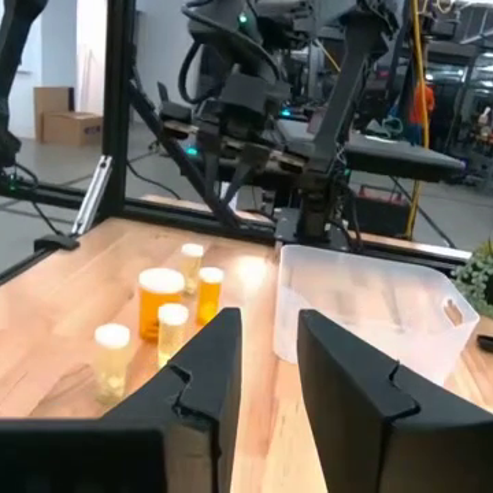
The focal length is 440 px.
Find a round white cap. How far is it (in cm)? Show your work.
Position in the image: (112, 334)
Edges: (95, 336), (129, 336)
Apparent span = 129 - 95 = 34 px
True span ≈ 2.6 cm
Depth = focal length × true span / apparent span = 440 × 2.6 / 34 = 33.6 cm
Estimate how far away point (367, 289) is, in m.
0.548
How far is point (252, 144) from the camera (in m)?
0.503
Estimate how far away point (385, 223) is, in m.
1.898
